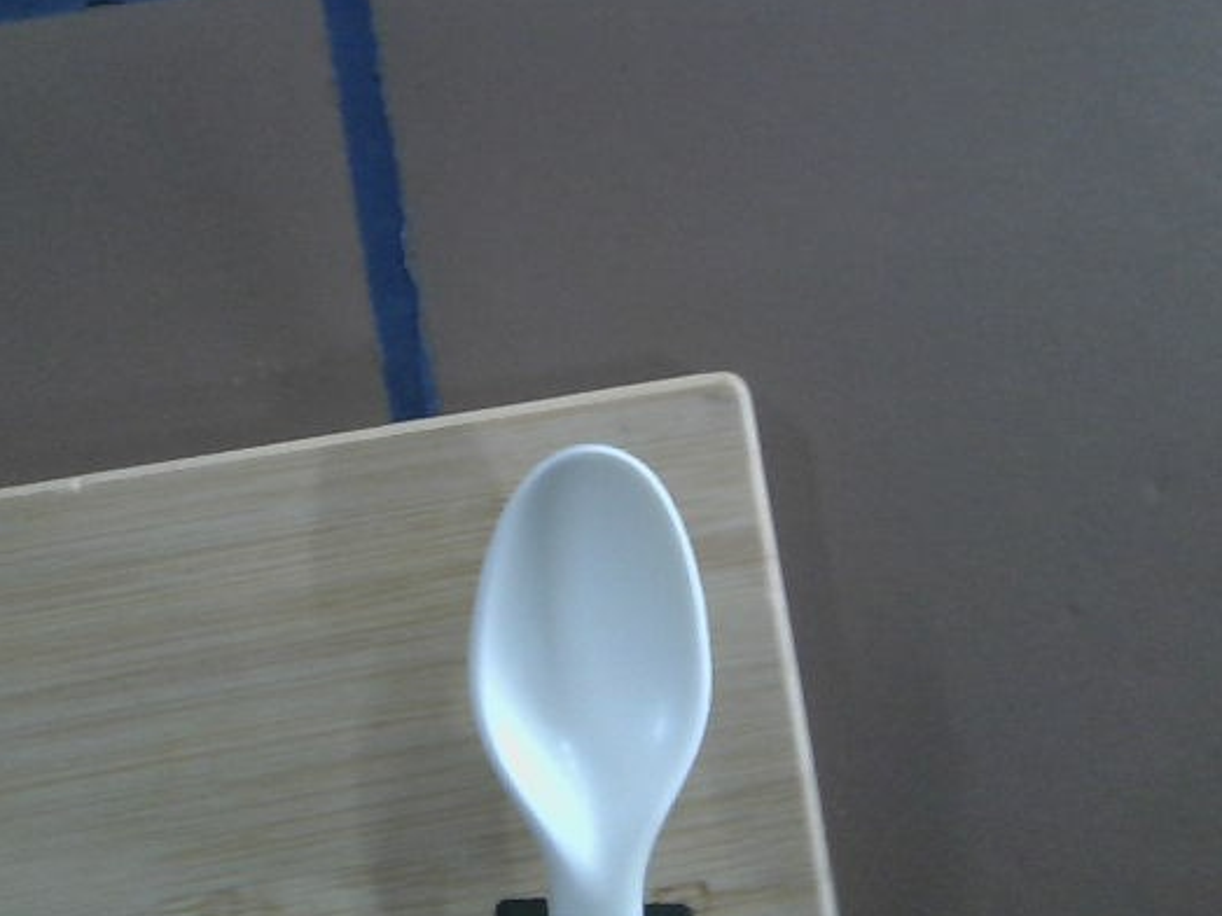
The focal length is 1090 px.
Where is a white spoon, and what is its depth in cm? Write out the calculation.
Position in the image: (589, 620)
Edge pixels: (473, 694), (709, 694)
Size in the image = 709 − 473 = 236 px
Real size ≈ 3.5 cm
Distance = focal length × real size / size in the image = 1090 × 3.5 / 236 = 16.2 cm
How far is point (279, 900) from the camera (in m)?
0.19
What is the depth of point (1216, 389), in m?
0.22
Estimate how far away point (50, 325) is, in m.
0.21
